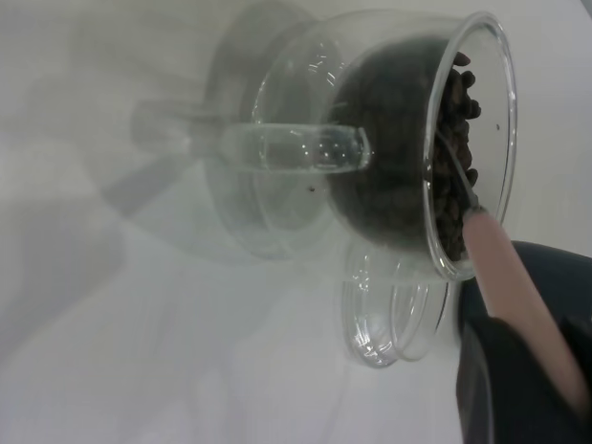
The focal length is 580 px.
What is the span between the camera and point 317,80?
0.271 metres

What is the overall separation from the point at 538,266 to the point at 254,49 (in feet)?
0.913

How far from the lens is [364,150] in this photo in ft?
0.587

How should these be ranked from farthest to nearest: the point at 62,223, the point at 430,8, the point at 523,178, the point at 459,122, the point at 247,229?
the point at 523,178, the point at 430,8, the point at 247,229, the point at 459,122, the point at 62,223

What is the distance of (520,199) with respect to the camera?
568 mm

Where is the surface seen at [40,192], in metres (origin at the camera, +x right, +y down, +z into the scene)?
(-0.072, -0.008, 0.168)

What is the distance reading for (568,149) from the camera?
71.3 cm

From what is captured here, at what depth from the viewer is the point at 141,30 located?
19.1 centimetres

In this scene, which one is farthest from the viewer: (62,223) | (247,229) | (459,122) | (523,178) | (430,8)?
(523,178)

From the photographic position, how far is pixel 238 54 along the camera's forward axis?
0.228 metres

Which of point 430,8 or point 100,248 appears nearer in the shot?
point 100,248

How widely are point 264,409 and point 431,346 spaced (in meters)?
0.189

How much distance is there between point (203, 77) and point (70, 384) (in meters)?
0.113

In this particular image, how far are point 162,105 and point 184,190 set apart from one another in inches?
1.22

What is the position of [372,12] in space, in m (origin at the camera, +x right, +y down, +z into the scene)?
(0.040, -0.109, 0.306)

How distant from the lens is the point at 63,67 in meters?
0.170

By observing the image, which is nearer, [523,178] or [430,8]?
[430,8]

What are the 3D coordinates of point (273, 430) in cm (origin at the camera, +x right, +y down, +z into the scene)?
(-1.1, 9.7, 27.3)

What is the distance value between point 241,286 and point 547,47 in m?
0.494

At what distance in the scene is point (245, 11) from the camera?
0.229 metres

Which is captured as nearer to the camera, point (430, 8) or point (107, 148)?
point (107, 148)

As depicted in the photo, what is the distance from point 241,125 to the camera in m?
0.226

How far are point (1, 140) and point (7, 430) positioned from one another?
81 millimetres
